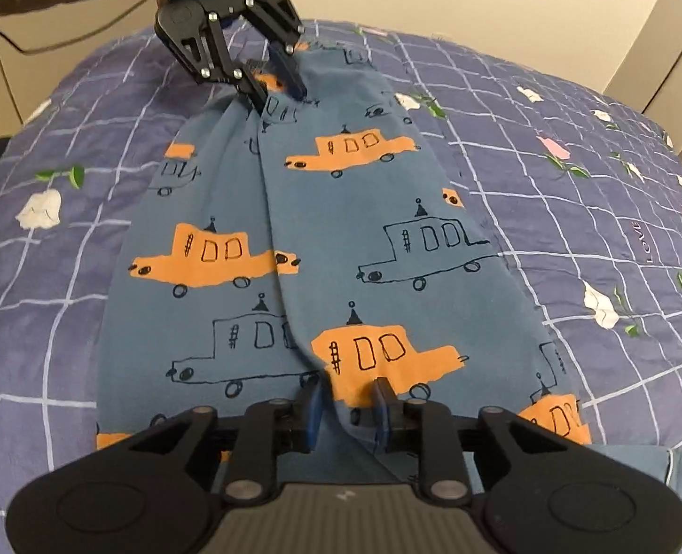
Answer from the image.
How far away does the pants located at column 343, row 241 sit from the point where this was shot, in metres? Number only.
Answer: 0.207
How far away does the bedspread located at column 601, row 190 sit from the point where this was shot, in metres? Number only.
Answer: 0.346
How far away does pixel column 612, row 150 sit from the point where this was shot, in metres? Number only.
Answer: 0.431
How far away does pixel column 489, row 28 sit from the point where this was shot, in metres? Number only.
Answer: 1.062
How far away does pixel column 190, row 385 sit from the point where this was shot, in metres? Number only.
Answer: 0.152
